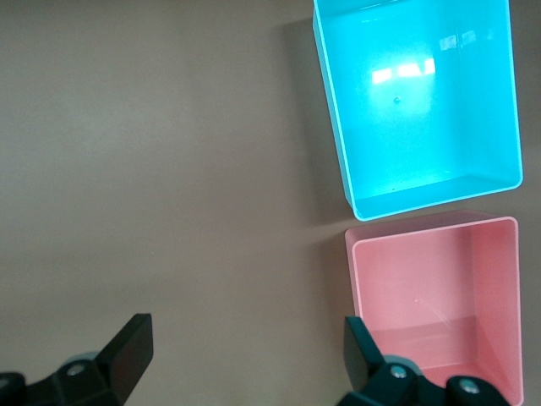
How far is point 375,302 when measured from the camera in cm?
59.6

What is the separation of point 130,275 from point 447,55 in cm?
65.4

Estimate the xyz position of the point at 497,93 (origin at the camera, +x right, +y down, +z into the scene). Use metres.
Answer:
(0.316, -0.156, 0.455)

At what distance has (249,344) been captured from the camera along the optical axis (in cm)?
61.1

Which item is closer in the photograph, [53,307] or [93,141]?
[93,141]

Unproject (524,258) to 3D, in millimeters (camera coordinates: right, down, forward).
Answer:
(447, 96, 575)

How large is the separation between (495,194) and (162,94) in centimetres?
58.6

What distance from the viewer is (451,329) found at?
60.4 centimetres

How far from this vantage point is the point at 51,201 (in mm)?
567

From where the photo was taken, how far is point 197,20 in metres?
0.512

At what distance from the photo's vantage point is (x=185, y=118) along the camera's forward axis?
0.539 meters

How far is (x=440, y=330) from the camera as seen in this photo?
60.5 cm

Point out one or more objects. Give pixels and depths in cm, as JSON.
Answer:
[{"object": "blue bin", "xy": [414, 101], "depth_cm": 53.2}]

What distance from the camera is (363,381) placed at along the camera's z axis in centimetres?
11.7

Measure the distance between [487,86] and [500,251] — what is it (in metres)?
0.252

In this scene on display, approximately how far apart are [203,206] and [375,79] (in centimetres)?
35.5

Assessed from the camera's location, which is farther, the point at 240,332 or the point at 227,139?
the point at 240,332
